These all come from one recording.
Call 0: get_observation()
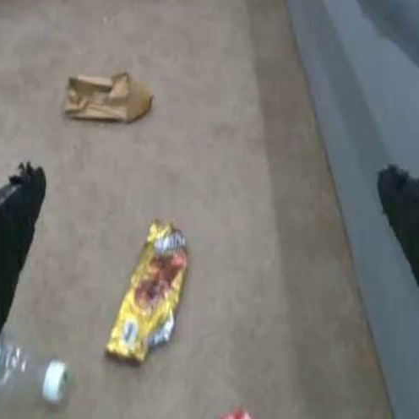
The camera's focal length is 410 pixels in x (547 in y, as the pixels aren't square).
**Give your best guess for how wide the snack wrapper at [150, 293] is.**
7.3 centimeters or so.

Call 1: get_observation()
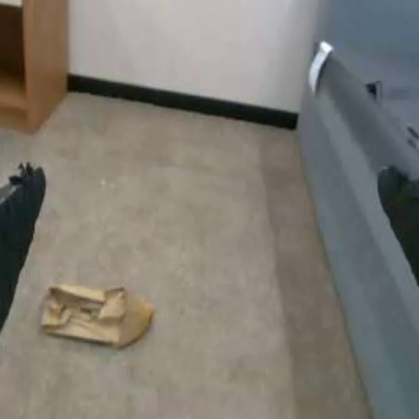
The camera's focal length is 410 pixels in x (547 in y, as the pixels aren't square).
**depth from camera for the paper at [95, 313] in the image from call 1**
That's 67.5 centimeters.

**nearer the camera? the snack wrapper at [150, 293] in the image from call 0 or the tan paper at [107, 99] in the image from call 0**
Pretty sure it's the snack wrapper.

